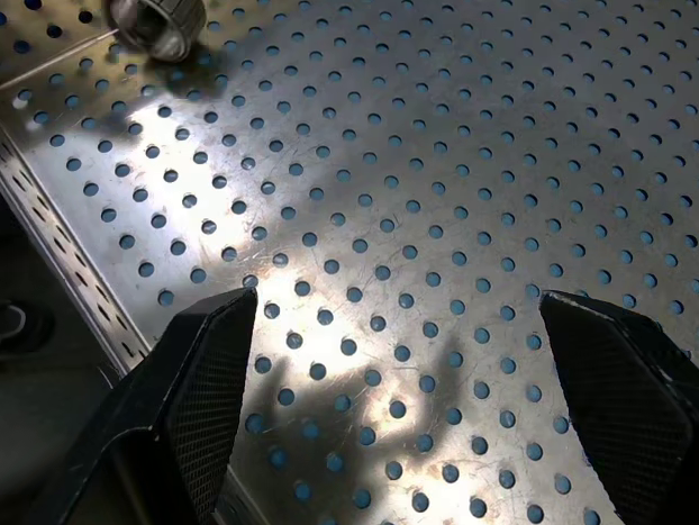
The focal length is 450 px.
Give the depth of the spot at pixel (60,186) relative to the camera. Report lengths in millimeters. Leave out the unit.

180

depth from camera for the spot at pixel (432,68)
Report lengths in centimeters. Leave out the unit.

21.7

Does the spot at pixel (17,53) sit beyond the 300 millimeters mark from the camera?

no

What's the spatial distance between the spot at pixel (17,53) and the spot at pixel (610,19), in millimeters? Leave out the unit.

297

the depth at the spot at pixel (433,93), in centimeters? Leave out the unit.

21.2

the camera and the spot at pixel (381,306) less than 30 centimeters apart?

yes

